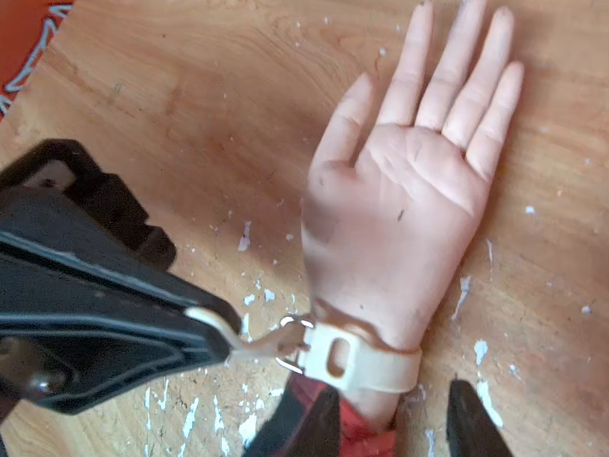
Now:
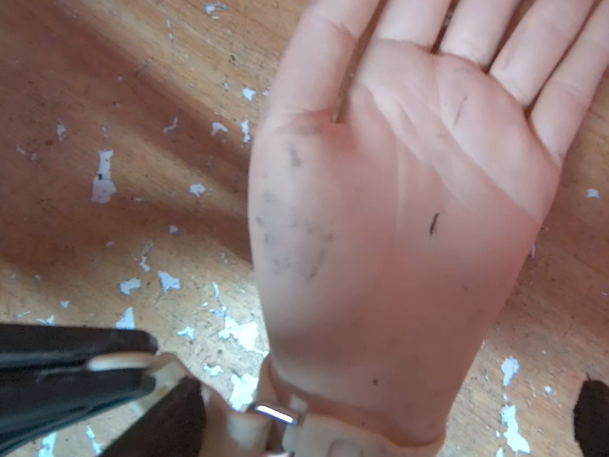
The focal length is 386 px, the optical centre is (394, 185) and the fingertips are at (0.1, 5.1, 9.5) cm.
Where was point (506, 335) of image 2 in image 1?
[475, 322]
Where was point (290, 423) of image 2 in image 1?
[309, 327]
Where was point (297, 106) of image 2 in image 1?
[324, 157]
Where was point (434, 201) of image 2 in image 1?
[401, 203]
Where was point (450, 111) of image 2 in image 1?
[412, 154]
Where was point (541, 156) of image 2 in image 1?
[470, 174]
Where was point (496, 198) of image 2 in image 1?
[439, 199]
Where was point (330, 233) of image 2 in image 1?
[338, 219]
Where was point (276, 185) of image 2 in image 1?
[311, 196]
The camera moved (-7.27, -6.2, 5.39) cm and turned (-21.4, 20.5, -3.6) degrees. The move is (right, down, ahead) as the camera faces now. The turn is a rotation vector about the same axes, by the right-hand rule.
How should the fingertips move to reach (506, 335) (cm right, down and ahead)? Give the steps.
In image 1: (475, 322)
Lens distortion: small
Corrected for the turn = (475, 322) rotated by (21.4, -20.5, 3.6) degrees = (329, 171)
Shift in x = 329 - 506 = -177 px
Pixels from centre = 329 - 394 = -65 px
Depth = (focal length · move right - pixels from centre · move ahead) / shift = (386 · (-7.27) - (-65) · 5.39) / (-177) = (-2806.22 - (-350.35)) / (-177) = -2455.87 / (-177) = 13.9 cm
Right of the camera ≈ 4.0 cm
Down from the camera ≈ 5.0 cm
Offset = (right, down, depth) - fingertips = (4.0, 5.0, 13.9) - (0.1, 5.1, 9.5) = (3.9, -0.1, 4.4) cm
Between the fingers? no
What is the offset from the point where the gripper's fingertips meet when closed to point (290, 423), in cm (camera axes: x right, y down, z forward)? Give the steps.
In image 1: (309, 327)
Lens distortion: small
Corrected for the turn = (309, 327) rotated by (21.4, -20.5, 3.6) degrees = (149, 175)
Shift in y = 175 - 423 = -248 px
Pixels from centre = 175 - 185 = -10 px
Depth = (focal length · move down - pixels from centre · move ahead) / shift = (386 · (-6.2) - (-10) · 5.39) / (-248) = (-2393.2 - (-53.9)) / (-248) = -2339.3 / (-248) = 9.4 cm
Right of the camera ≈ -2.5 cm
Down from the camera ≈ 5.4 cm
Offset = (right, down, depth) - fingertips = (-2.5, 5.4, 9.4) - (0.1, 5.1, 9.5) = (-2.6, 0.3, -0.1) cm
Between the fingers? maybe
